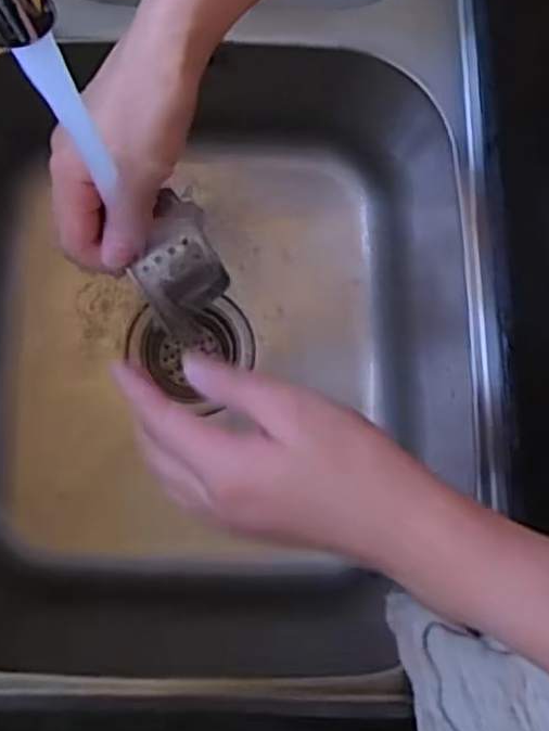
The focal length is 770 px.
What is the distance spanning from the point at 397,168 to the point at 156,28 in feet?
1.27

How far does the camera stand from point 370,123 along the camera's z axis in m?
0.64

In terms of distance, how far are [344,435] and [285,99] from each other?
0.40 m

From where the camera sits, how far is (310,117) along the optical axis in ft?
2.10

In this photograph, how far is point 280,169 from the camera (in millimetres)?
665

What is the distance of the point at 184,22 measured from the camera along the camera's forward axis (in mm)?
299

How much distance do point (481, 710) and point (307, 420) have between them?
0.763 ft

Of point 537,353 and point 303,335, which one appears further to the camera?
point 303,335

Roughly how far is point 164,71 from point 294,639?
489 mm

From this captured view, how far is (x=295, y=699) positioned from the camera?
19.10 inches

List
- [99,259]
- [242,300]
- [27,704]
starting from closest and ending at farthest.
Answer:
1. [99,259]
2. [27,704]
3. [242,300]

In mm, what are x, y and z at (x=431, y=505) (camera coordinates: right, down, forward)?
(57, 49, 308)

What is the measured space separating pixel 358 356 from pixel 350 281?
66 millimetres

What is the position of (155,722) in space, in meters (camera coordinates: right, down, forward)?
(-0.066, 0.189, 0.464)

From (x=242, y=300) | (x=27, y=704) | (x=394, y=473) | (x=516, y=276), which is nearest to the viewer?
(x=394, y=473)

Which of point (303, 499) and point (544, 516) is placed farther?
point (544, 516)

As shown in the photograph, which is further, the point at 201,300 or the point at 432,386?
the point at 432,386

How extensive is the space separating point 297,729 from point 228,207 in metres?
0.40

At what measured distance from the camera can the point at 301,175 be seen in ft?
2.19

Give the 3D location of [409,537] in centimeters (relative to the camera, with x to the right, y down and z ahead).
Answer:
(4.9, 6.0, 30.6)

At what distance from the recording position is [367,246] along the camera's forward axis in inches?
27.01

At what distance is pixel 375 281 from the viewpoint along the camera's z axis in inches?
27.22

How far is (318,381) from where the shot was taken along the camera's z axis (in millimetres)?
699
